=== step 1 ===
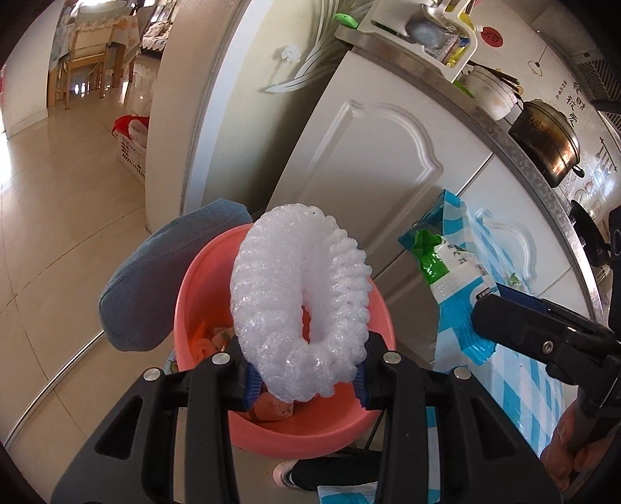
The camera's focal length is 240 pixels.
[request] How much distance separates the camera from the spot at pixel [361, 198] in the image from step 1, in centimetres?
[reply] Around 59 cm.
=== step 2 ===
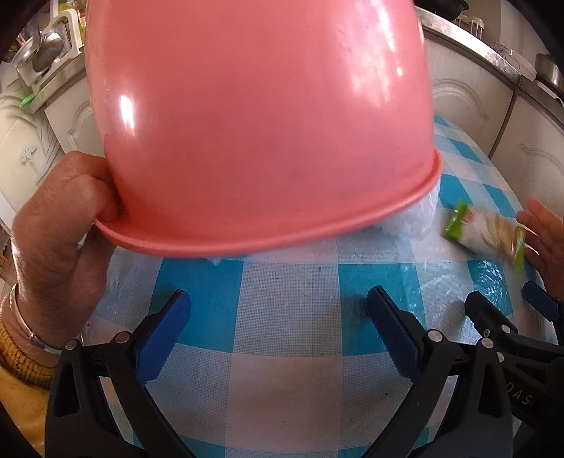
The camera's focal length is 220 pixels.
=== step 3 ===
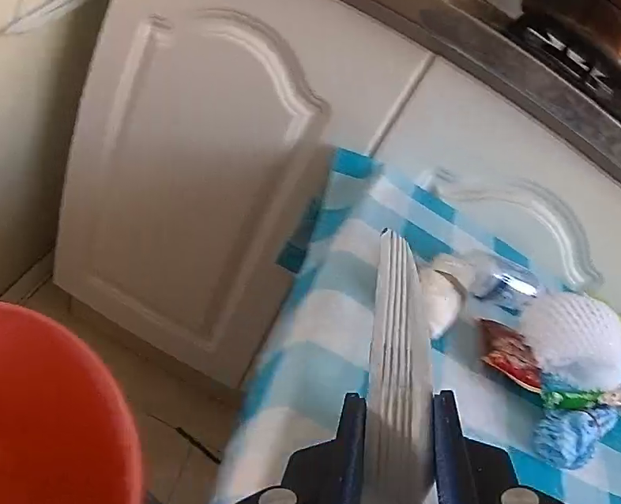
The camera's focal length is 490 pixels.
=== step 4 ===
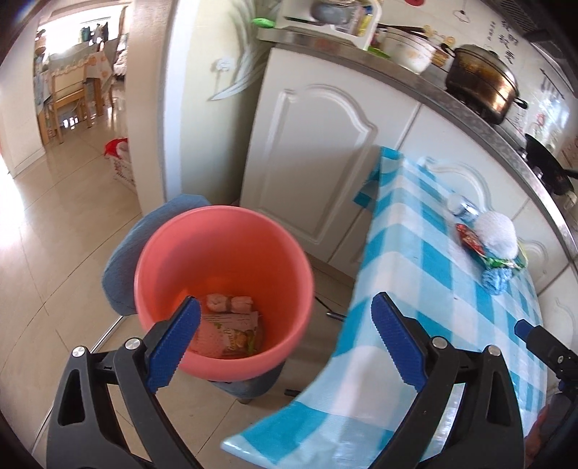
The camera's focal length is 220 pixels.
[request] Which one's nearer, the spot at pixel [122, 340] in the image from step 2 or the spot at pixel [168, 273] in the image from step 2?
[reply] The spot at pixel [122, 340] in the image from step 2.
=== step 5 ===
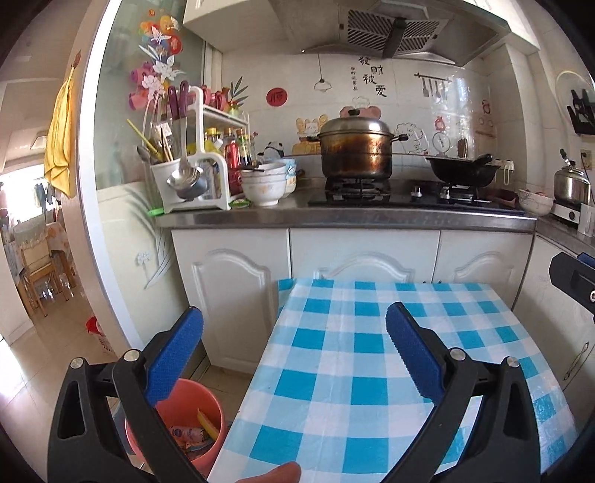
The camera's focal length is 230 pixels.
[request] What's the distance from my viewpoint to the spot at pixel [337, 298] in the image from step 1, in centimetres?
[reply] Around 9 cm.
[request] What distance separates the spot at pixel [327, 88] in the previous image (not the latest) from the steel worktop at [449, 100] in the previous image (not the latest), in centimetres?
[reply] Around 30 cm.
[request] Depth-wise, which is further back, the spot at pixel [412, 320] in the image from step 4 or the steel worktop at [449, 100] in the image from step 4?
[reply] The steel worktop at [449, 100] in the image from step 4.
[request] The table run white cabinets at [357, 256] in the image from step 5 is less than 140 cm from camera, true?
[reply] Yes.
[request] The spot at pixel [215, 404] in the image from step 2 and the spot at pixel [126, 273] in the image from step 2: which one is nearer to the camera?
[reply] The spot at pixel [215, 404] in the image from step 2.
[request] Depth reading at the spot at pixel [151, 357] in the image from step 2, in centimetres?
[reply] Around 6 cm.
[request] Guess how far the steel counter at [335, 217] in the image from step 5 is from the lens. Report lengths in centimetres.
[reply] Around 54 cm.
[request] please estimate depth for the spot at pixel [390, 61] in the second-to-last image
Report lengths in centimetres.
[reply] Around 33 cm.
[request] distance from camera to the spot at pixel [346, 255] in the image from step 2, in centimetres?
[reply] Around 13 cm.
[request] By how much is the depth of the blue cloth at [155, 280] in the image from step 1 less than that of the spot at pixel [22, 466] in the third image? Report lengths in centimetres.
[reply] 18 cm.
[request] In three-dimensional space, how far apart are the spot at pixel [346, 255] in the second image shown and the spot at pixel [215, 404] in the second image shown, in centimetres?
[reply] Around 12 cm.
